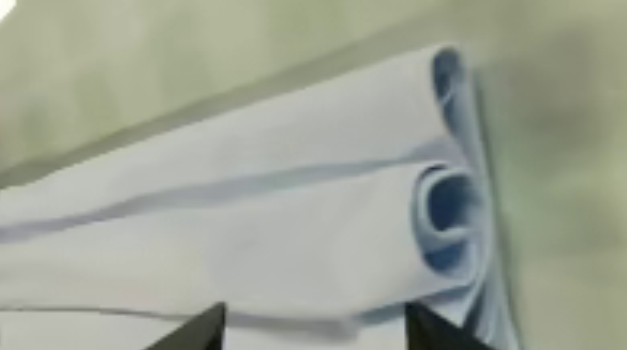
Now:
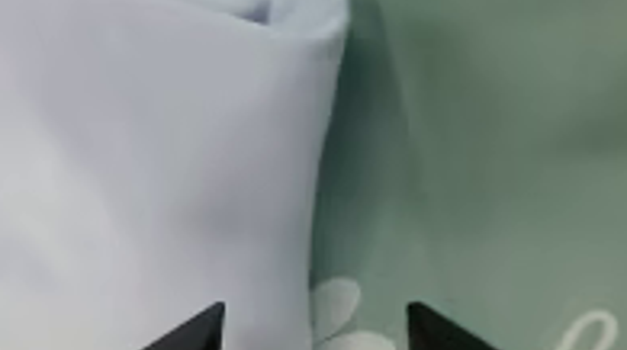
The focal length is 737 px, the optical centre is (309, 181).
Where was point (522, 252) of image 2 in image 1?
out of view
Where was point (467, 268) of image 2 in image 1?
out of view
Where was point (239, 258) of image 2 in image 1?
out of view
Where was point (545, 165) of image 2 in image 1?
out of view
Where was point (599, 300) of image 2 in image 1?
out of view
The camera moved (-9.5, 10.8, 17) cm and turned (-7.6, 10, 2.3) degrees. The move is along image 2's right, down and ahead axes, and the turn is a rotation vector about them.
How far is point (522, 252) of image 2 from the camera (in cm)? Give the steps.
In image 1: out of view, so can't triangulate
Depth ≈ 18.0 cm
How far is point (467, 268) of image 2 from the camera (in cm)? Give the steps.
In image 1: out of view, so can't triangulate
Depth ≈ 19.1 cm
